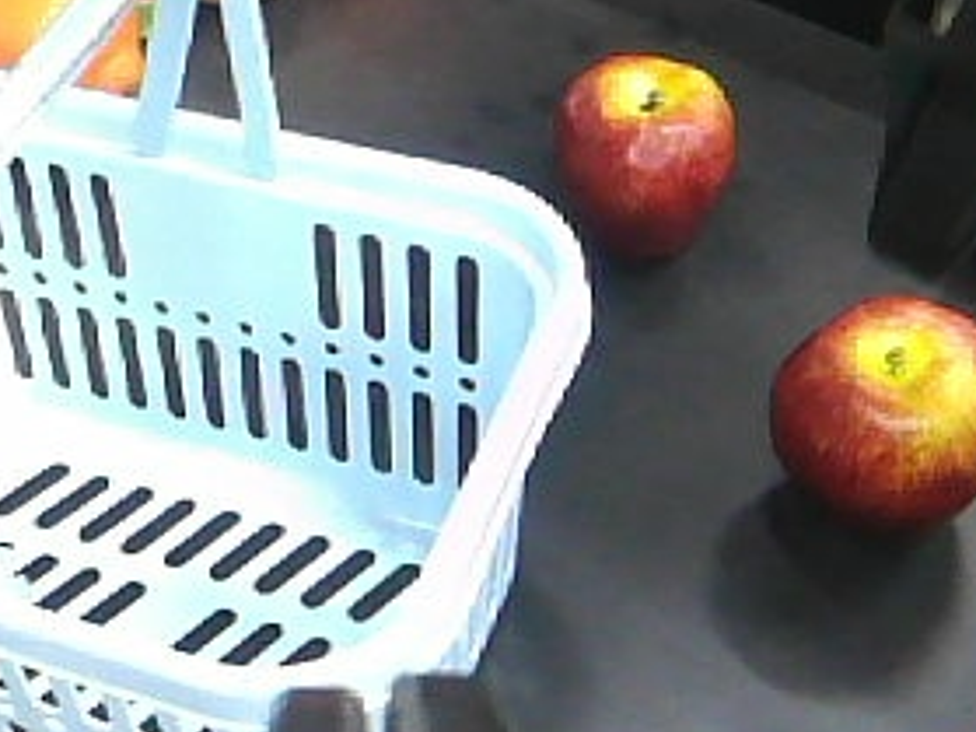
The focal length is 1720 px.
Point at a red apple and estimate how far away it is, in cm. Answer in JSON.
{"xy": [890, 404], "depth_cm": 54.9}
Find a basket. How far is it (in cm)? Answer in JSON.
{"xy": [68, 422], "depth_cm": 66.3}
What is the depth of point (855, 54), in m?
0.802
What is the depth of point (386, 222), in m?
0.536
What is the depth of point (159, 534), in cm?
62.8
